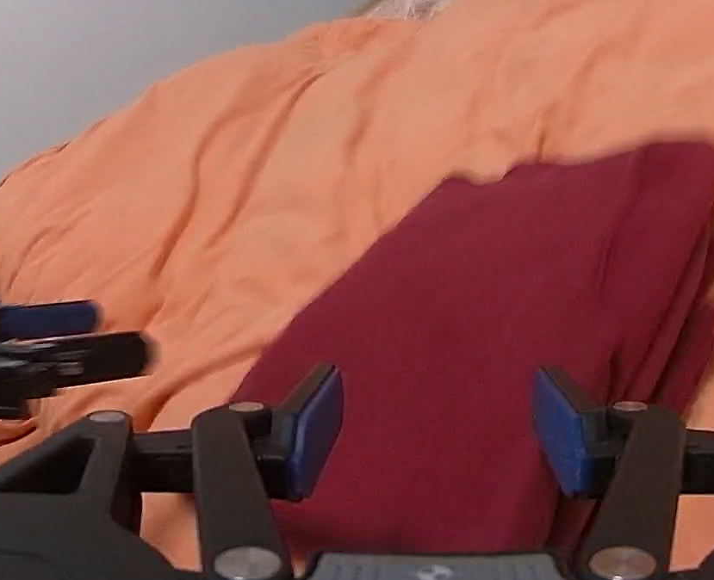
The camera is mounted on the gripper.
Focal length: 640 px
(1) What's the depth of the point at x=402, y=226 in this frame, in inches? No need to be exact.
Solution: 15 inches
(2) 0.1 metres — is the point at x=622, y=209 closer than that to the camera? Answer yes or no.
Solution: No
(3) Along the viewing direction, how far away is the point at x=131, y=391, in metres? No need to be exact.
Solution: 0.41 metres
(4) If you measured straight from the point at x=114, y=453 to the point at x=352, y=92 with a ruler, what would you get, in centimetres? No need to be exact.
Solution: 68 centimetres
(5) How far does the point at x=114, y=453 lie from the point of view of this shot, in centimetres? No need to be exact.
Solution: 9 centimetres
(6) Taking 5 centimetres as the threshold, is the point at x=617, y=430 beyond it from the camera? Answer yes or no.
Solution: Yes
